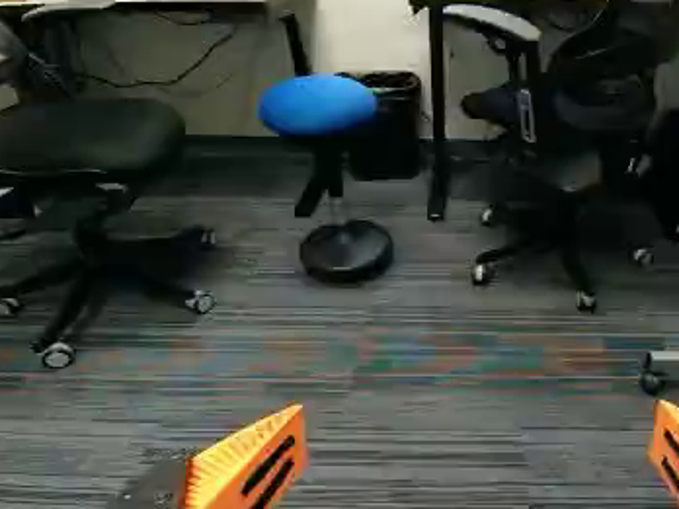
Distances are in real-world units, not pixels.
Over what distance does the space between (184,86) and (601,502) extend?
2428 mm

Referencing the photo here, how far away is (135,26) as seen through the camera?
7.821 ft

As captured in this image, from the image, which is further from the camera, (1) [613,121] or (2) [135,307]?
(2) [135,307]

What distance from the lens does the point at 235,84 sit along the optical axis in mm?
2432

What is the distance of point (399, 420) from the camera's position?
112.5cm

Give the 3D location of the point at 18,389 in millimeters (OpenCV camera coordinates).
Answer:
(-830, 369, 1451)

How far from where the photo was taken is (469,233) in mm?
1785

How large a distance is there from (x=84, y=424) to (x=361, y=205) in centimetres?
122.2

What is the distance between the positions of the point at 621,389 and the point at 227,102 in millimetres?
2161

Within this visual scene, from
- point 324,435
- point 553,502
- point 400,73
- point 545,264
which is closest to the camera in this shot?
point 553,502

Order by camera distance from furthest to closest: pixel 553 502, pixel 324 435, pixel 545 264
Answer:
pixel 545 264 > pixel 324 435 > pixel 553 502

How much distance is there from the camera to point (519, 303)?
1398mm

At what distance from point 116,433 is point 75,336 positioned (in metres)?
0.452

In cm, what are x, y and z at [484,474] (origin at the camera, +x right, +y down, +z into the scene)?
(31.4, 49.4, 95.2)

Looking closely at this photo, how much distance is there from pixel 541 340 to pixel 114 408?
1.154 m

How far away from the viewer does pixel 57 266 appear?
1786 mm

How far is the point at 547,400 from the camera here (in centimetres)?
107.4

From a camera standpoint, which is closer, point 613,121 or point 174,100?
point 613,121

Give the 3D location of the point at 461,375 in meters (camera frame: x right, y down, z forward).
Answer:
(0.322, 0.326, 1.202)

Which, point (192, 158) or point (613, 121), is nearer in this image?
point (613, 121)

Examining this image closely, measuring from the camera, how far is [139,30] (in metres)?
2.390

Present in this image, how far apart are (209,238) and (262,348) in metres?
0.646

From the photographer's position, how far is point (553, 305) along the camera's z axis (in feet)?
4.469
